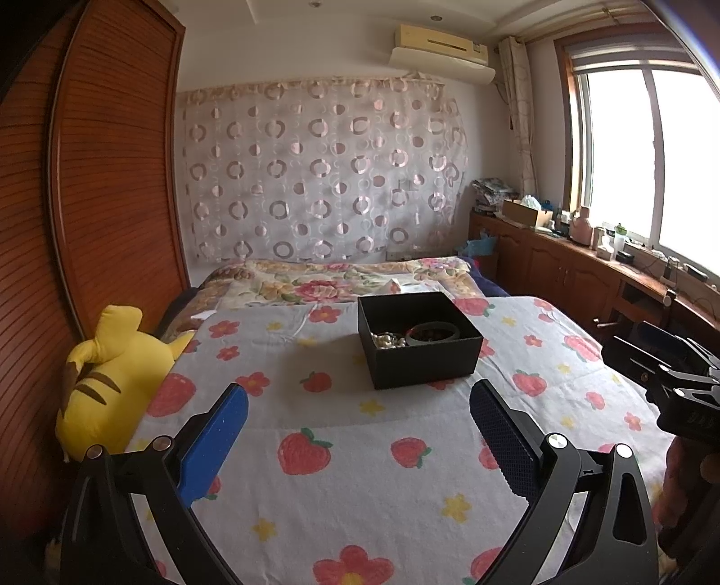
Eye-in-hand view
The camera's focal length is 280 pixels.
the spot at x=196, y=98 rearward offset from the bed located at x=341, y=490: 121.3 centimeters.
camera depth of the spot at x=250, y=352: 35.9 centimeters.
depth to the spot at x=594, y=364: 30.7 centimeters.
